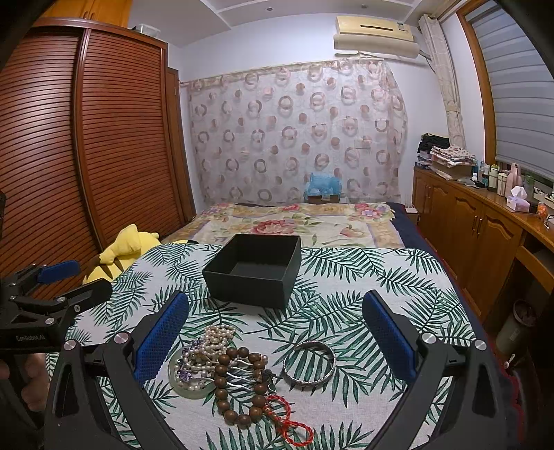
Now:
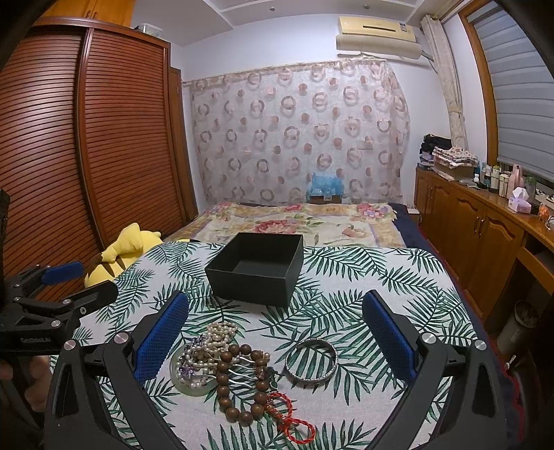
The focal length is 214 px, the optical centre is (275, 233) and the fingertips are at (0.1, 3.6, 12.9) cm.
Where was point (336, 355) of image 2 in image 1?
[334, 357]
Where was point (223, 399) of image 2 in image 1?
[221, 402]
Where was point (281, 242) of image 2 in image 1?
[278, 244]
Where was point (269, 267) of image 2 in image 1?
[267, 269]
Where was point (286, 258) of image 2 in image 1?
[284, 260]
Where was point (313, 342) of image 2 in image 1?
[311, 344]
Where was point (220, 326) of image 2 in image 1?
[218, 329]
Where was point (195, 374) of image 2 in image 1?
[193, 376]
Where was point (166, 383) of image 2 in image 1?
[164, 386]
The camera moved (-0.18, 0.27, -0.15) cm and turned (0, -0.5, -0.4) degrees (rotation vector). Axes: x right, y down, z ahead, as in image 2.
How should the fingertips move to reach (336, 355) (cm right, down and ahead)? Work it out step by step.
In image 1: (334, 357)
Lens distortion: too large to triangulate
Depth ~ 20.2 cm
Right of the camera ~ 6.7 cm
Down from the camera ~ 13.5 cm
Offset = (right, down, depth) - fingertips = (6.7, 13.5, 20.2) - (0.1, 3.6, 12.9) = (6.6, 9.9, 7.3) cm
Between the fingers? no
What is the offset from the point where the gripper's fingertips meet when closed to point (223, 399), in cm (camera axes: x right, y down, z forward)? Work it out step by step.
In image 1: (221, 402)
Lens distortion: too large to triangulate
Depth ~ 16.4 cm
Right of the camera ~ -5.3 cm
Down from the camera ~ 16.8 cm
Offset = (right, down, depth) - fingertips = (-5.3, 16.8, 16.4) - (0.1, 3.6, 12.9) = (-5.4, 13.2, 3.5) cm
Between the fingers? no
